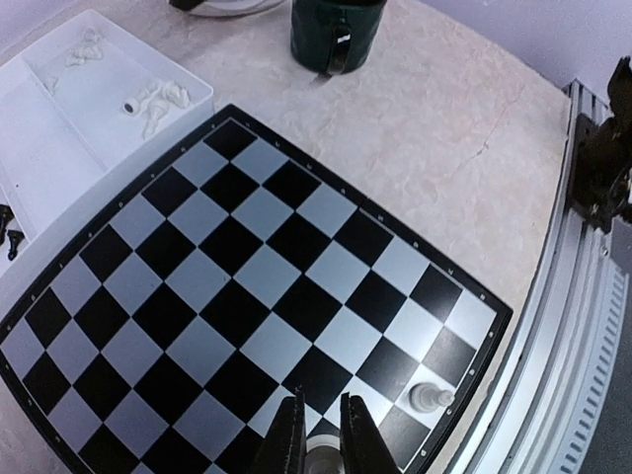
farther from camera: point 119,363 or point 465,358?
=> point 465,358
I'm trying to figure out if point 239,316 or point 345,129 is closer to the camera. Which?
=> point 239,316
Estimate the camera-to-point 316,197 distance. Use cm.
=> 24.7 cm
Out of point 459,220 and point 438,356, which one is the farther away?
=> point 459,220
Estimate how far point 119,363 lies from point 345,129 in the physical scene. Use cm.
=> 25.5 cm
